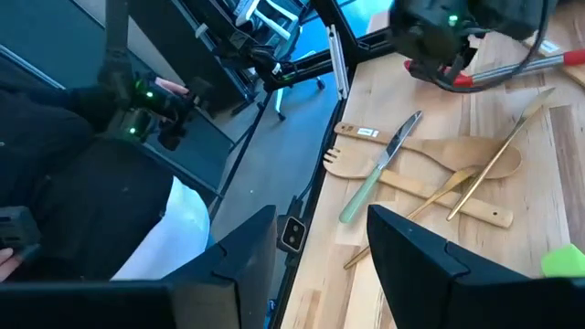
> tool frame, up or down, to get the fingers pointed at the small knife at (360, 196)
down
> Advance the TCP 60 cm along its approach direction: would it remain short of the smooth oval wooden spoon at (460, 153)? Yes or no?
No.
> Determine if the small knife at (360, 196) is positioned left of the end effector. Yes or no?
No.
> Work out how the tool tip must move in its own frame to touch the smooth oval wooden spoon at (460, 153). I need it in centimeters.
21.0 to the right, 7.1 down, 28.3 forward
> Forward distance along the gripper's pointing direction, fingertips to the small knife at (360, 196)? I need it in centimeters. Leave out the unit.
29.7
